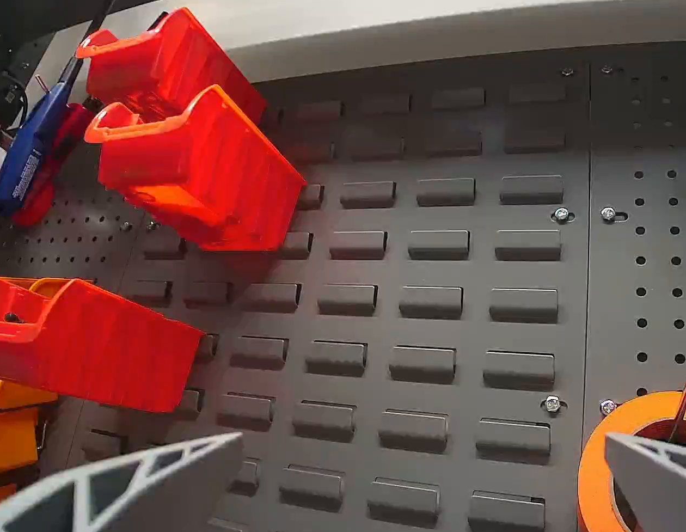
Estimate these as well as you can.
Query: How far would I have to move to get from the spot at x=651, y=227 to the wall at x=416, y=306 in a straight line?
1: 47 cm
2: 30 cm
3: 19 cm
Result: 3
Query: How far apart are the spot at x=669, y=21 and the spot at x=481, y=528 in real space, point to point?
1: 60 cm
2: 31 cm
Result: 1
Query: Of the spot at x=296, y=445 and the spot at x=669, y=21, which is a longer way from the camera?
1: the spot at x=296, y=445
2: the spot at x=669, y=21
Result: 2
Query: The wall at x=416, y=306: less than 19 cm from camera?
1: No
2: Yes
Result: 1
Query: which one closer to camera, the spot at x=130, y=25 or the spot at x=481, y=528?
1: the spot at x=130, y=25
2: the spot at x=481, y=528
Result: 2
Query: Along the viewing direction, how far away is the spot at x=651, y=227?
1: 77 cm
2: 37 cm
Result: 2
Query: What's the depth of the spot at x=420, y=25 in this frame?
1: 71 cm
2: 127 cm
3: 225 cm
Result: 1
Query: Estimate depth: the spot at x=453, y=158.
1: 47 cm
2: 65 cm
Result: 1
